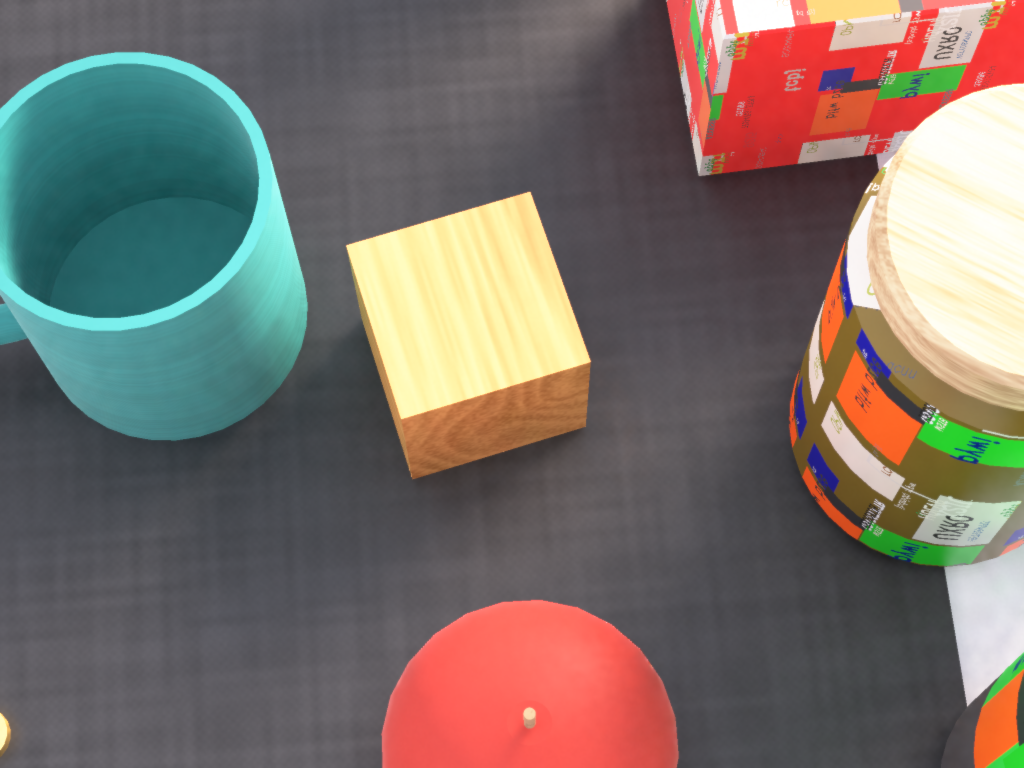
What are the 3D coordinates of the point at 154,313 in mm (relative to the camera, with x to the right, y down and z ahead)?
(-79, -16, 442)

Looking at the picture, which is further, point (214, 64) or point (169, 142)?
point (214, 64)

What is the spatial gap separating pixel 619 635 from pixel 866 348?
3.49 inches

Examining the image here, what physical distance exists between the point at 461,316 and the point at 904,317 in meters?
0.121

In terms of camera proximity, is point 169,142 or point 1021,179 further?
point 169,142

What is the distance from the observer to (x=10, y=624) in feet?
1.625

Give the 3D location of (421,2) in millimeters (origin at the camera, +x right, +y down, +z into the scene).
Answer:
(-25, -107, 556)

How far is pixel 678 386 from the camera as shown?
0.516 m

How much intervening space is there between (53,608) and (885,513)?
0.206 meters

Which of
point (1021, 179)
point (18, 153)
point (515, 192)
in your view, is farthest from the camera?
point (515, 192)

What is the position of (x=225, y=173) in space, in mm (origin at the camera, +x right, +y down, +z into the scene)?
(-73, -54, 508)

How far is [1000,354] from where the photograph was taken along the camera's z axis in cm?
38.4

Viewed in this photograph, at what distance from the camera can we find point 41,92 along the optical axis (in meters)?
0.463

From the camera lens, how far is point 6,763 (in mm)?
483

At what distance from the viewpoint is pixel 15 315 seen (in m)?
0.464

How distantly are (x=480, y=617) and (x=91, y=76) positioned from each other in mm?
156

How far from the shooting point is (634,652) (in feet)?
1.461

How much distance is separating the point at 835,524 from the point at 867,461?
5.5 cm

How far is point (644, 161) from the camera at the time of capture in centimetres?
53.8

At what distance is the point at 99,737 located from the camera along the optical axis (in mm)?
485

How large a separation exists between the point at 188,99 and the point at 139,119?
21 mm

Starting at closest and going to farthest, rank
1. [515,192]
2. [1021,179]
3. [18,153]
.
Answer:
[1021,179]
[18,153]
[515,192]

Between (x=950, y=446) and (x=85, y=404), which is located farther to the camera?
(x=85, y=404)
